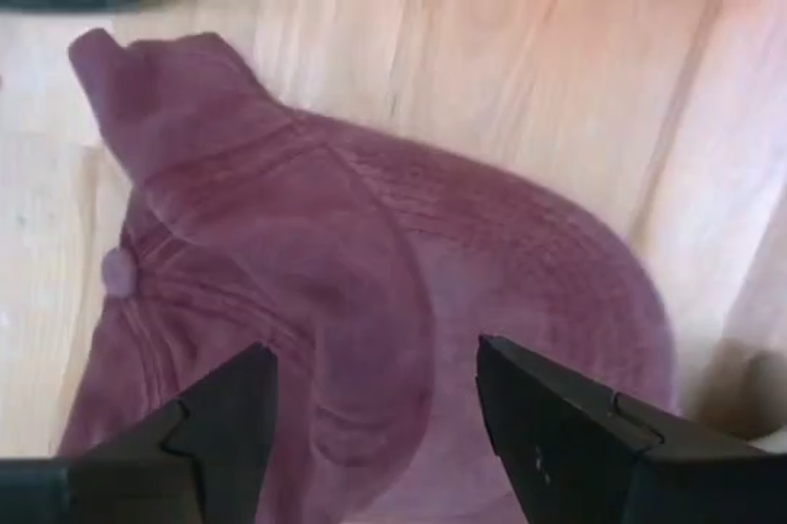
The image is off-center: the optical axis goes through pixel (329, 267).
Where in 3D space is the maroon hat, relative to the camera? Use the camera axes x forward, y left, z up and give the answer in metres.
(0.168, -0.014, -0.019)
